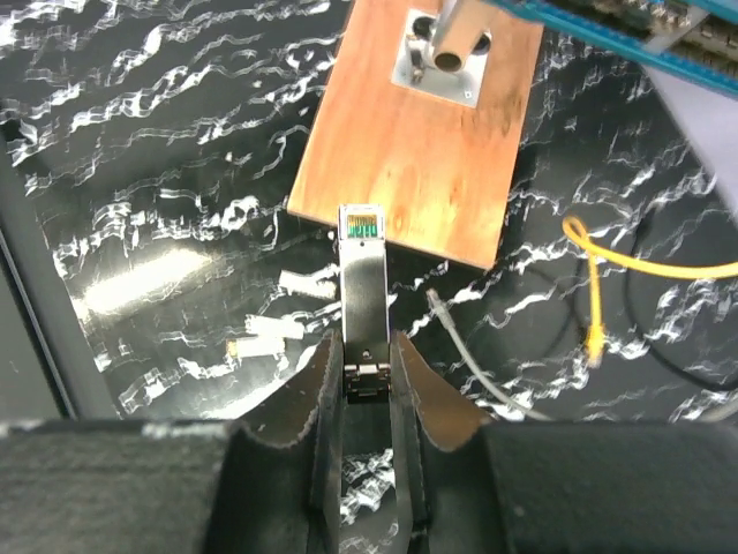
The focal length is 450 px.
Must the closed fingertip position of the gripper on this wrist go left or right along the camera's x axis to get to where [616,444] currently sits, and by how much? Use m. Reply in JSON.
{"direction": "right", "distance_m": 0.020}

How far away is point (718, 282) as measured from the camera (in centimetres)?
51.5

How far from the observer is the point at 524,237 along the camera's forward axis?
49.7 cm

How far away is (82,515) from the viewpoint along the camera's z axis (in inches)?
1.19

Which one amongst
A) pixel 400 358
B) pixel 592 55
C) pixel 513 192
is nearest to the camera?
pixel 400 358

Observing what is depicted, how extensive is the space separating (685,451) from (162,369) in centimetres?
46.5

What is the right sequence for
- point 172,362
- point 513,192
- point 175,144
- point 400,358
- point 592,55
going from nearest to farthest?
point 400,358 < point 172,362 < point 175,144 < point 513,192 < point 592,55

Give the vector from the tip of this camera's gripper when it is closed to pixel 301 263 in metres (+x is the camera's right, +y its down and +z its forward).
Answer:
(-0.072, -0.038, 0.315)

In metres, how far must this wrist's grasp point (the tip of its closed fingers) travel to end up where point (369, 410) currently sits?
0.315

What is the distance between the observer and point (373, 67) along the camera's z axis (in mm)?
498

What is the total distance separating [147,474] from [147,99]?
0.541m

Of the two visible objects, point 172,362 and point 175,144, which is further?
point 175,144

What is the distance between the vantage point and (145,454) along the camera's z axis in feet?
0.108

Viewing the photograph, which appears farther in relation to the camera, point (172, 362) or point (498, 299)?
point (498, 299)

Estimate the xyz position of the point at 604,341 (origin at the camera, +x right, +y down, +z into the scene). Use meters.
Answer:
(0.250, 0.064, 0.486)

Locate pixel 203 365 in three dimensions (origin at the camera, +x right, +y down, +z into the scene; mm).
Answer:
(-165, 81, 437)

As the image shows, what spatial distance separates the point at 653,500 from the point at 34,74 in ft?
2.040

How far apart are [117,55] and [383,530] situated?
56.2 cm

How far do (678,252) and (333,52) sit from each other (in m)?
0.457

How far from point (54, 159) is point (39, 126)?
4.0 cm

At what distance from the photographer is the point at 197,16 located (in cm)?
50.0

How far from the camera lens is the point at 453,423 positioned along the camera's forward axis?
7.6cm

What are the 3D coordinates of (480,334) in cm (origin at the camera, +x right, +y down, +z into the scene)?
(11.2, 5.5, 47.2)

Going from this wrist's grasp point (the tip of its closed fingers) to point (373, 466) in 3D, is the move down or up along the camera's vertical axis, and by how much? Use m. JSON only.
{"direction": "down", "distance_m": 0.160}

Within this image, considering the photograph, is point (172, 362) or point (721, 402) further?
point (721, 402)

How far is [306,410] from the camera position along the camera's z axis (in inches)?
3.27

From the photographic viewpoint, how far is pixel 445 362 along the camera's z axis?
46.3 cm
